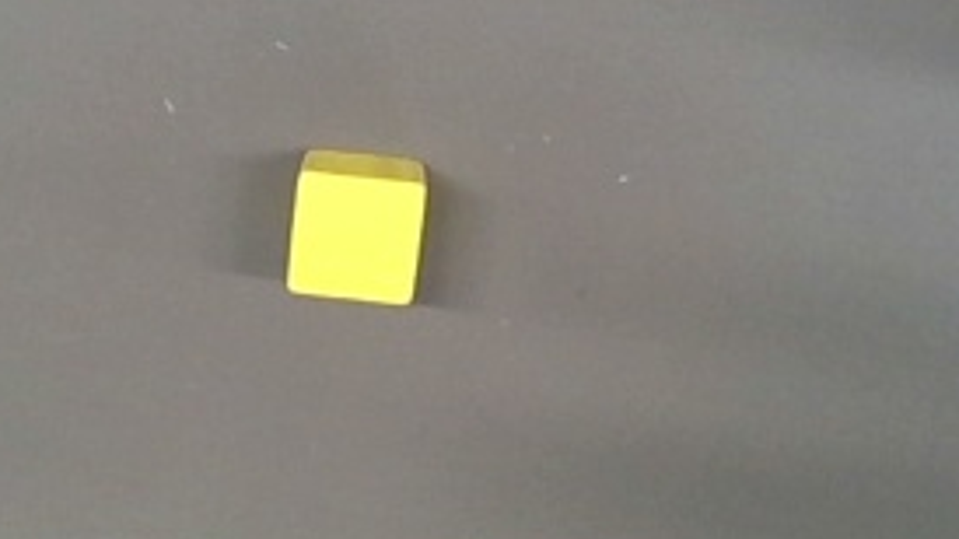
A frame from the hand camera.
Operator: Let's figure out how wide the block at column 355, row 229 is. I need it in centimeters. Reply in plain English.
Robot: Around 5.2 centimetres, I'd say.
